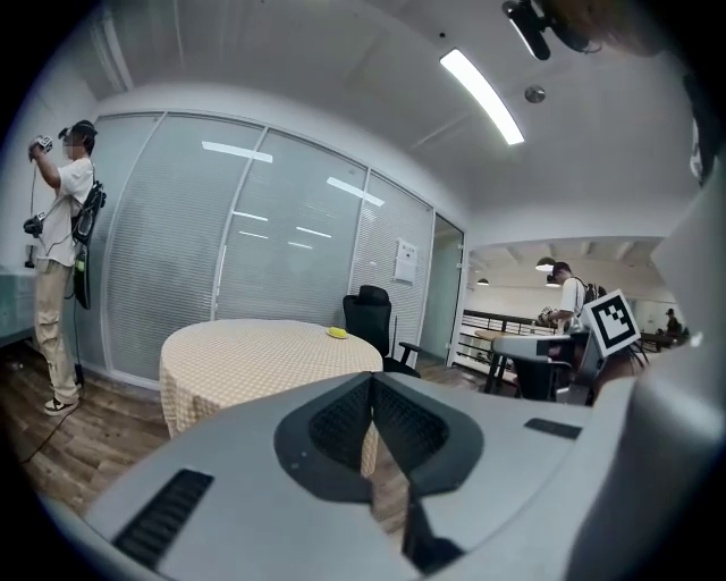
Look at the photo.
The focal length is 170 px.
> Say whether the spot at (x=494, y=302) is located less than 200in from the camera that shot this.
yes
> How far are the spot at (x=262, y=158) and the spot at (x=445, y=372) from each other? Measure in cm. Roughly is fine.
338cm
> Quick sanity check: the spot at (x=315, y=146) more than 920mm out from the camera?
yes
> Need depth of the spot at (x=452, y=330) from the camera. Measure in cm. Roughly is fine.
269cm
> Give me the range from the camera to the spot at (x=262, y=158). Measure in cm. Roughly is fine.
109cm
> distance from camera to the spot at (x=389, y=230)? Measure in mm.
1810mm
